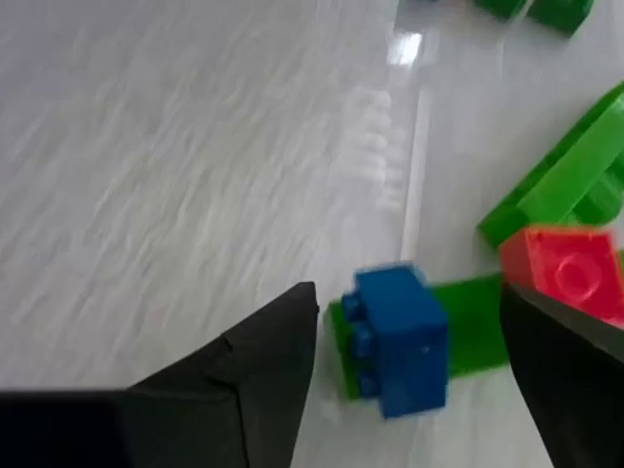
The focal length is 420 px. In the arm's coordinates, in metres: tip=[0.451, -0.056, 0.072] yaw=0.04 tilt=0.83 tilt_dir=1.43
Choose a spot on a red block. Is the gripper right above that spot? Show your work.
Red block: at (572, 271)
Spot straight below the gripper: (399, 309)
Error right in the image ≈ 0.059 m
Error up in the image ≈ 0.017 m
Image right, in the arm's axes = (cos(yaw), sin(yaw)) = (cos(0.04), sin(0.04)) = (0.999, 0.040)
Image up, in the arm's axes = (-sin(yaw), cos(yaw)) = (-0.040, 0.999)
Move = error right × image right + error up × image up = 0.059 × (0.999, 0.040) + 0.017 × (-0.040, 0.999) = (0.058, 0.019) m
Goal = tip + move = (0.451, -0.056) + (0.058, 0.019) = (0.509, -0.037) m
Length of the move = √(0.058² + 0.019²) = 0.061 m
Lined up (within 0.02 m)? 0.061 ≥ 0.02, so no
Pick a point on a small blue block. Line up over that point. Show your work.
Small blue block: at (397, 341)
Spot straight below the gripper: (399, 309)
Error right in the image ≈ 0.000 m
Error up in the image ≈ -0.009 m
Image right, in the arm's axes = (cos(yaw), sin(yaw)) = (cos(0.04), sin(0.04)) = (0.999, 0.040)
Image up, in the arm's axes = (-sin(yaw), cos(yaw)) = (-0.040, 0.999)
Move = error right × image right + error up × image up = 0.000 × (0.999, 0.040) + (-0.009) × (-0.040, 0.999) = (0.000, -0.009) m
Goal = tip + move = (0.451, -0.056) + (0.000, -0.009) = (0.451, -0.065) m
Length of the move = √(0.000² + (-0.009)²) = 0.009 m
Lined up already (within 0.02 m)? 0.009 < 0.02, so yes
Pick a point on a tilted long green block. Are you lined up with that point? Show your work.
Tilted long green block: at (585, 163)
Spot straight below the gripper: (399, 309)
Error right in the image ≈ 0.097 m
Error up in the image ≈ 0.079 m
Image right, in the arm's axes = (cos(yaw), sin(yaw)) = (cos(0.04), sin(0.04)) = (0.999, 0.040)
Image up, in the arm's axes = (-sin(yaw), cos(yaw)) = (-0.040, 0.999)
Move = error right × image right + error up × image up = 0.097 × (0.999, 0.040) + 0.079 × (-0.040, 0.999) = (0.094, 0.083) m
Goal = tip + move = (0.451, -0.056) + (0.094, 0.083) = (0.545, 0.027) m
Length of the move = √(0.094² + 0.083²) = 0.125 m
Lined up (within 0.02 m)? 0.125 ≥ 0.02, so no
